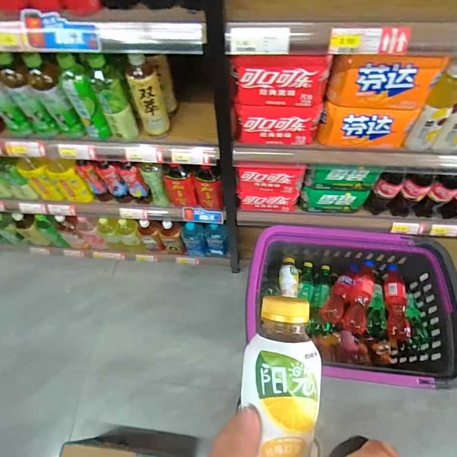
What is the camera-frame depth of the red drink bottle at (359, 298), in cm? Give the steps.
Edges: (368, 260), (353, 335)
Real size across the line of sight ≈ 24.5 cm
Size in pixels = sqrt((368 - 353)^2 + (335 - 260)^2) = 76 px
Focal length ≈ 340 px
Depth = focal length * real size / size in pixels = 340 * 24.5 / 76 = 109.6 cm
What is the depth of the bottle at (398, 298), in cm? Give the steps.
Edges: (391, 264), (399, 342)
Real size across the line of sight ≈ 25.1 cm
Size in pixels = sqrt((399 - 391)^2 + (342 - 264)^2) = 78 px
Depth = focal length * real size / size in pixels = 340 * 25.1 / 78 = 109.4 cm
